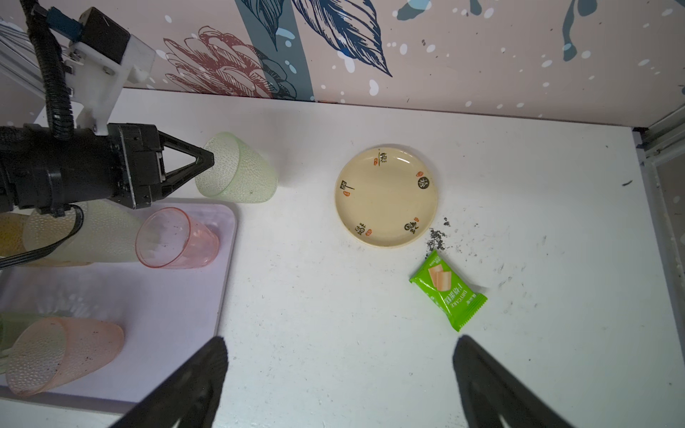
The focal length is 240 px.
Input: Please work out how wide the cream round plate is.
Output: 15.0 cm.
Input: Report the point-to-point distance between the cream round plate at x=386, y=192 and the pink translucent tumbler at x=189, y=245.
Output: 27.7 cm.
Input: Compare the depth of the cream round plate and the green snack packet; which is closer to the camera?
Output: The green snack packet.
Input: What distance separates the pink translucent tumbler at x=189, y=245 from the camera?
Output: 29.7 cm.
